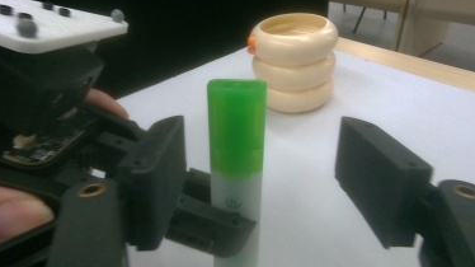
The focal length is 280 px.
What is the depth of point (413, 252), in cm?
19.9
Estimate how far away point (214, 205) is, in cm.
13.5
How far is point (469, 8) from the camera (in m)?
1.408
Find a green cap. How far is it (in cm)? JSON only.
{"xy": [236, 95], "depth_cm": 11.1}
